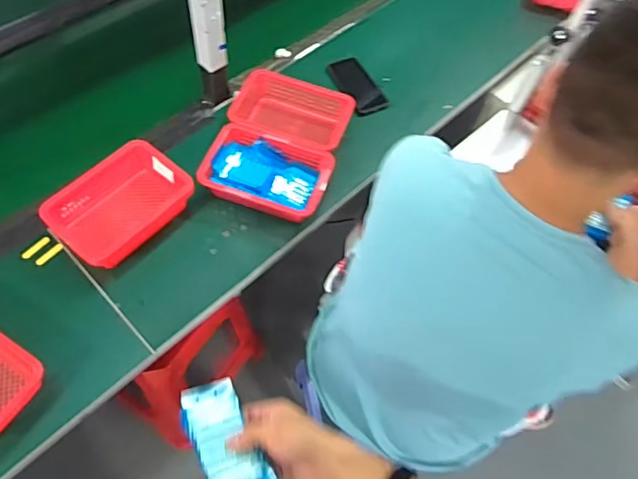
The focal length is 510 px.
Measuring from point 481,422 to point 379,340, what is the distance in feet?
0.58

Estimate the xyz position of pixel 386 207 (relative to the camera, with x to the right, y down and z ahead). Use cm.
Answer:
(8.8, -4.2, 66.8)

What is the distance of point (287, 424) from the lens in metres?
0.51

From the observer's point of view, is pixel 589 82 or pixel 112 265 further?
pixel 112 265

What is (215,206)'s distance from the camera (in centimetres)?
92.0

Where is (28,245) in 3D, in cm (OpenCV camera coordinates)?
(-49.6, 1.0, 86.0)

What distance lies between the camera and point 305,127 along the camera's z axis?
1050 mm

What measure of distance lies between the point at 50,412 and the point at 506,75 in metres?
1.15

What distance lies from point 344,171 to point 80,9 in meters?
0.73

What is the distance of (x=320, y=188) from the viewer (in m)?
0.89

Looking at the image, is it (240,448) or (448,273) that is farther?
(448,273)

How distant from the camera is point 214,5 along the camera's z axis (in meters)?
0.87

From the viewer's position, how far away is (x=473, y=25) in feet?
4.35

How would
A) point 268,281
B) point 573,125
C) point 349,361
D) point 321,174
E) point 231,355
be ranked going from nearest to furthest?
1. point 573,125
2. point 349,361
3. point 321,174
4. point 231,355
5. point 268,281

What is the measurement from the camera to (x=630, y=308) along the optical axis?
1.996 ft

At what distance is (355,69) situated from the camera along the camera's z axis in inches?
44.58

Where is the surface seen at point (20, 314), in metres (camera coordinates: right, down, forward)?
(-0.474, 0.119, 0.796)

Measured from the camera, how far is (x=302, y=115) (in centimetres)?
104.3

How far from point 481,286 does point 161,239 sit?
0.55 meters

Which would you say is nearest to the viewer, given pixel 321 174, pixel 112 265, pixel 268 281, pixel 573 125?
pixel 573 125

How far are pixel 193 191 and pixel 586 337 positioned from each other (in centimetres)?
64.1

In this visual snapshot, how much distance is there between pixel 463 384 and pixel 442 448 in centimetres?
14.1

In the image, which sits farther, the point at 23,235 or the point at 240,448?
the point at 23,235
